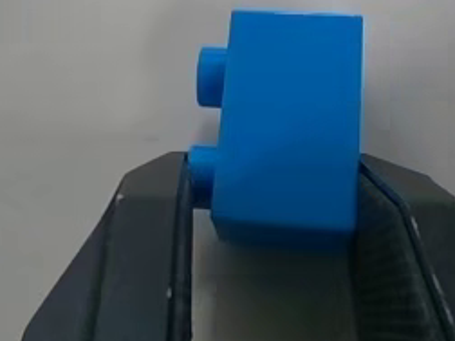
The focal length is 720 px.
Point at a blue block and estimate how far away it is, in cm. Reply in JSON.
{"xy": [278, 175], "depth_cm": 8.5}
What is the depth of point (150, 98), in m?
0.111
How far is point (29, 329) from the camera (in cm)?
6.6
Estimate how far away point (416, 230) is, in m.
0.071
